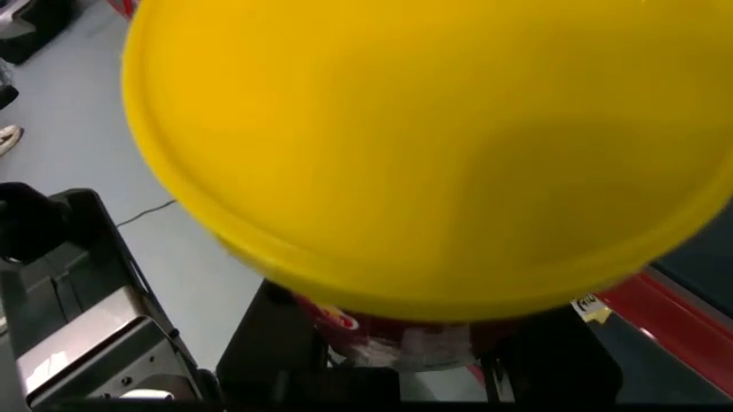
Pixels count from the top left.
i need the depth for the point at <155, 267>
(A) 4.4 feet (B) 9.3 feet (C) 1.0 feet (D) 2.1 feet
(A) 4.4 feet
i need the depth for the point at <107, 192>
(A) 5.1 feet (B) 2.5 feet (C) 10.3 feet (D) 21.1 feet
(A) 5.1 feet
i need the depth for the point at <162, 239>
(A) 3.0 feet (B) 4.6 feet (C) 7.0 feet
(B) 4.6 feet
i need the depth for the point at <56, 148>
(A) 11.9 feet (B) 5.7 feet
(B) 5.7 feet
i need the depth for the point at <87, 45>
(A) 6.6 feet (B) 13.4 feet (C) 3.3 feet
(A) 6.6 feet
